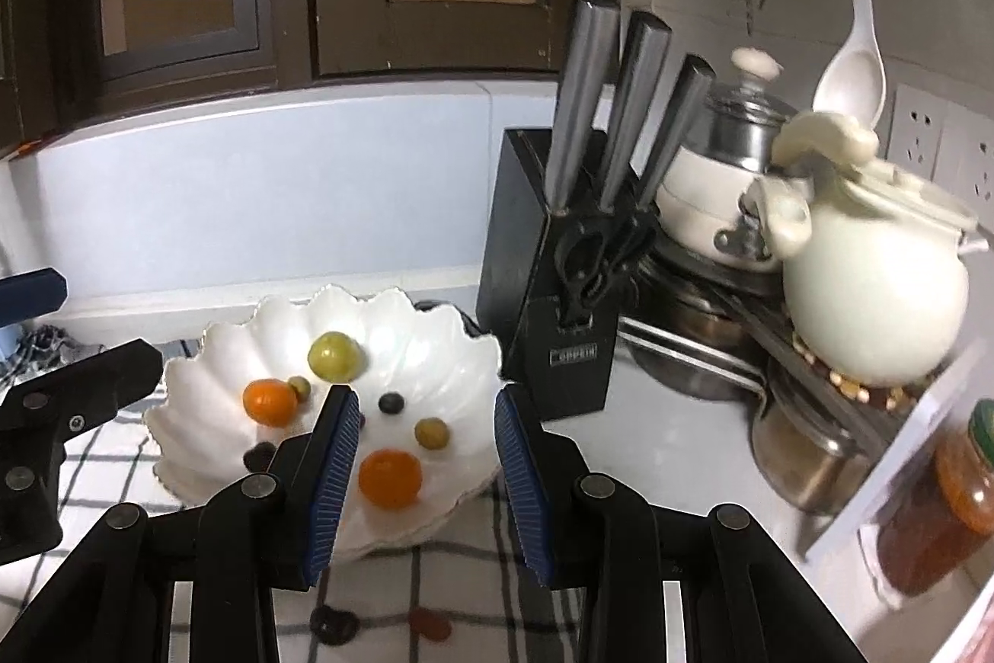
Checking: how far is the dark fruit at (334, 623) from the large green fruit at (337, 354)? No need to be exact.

about 235 millimeters

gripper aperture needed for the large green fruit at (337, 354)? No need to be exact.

about 51 millimeters

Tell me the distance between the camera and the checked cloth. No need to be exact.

about 214 millimeters

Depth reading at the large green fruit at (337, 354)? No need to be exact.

about 406 millimeters

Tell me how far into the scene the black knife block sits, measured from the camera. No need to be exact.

about 326 millimeters

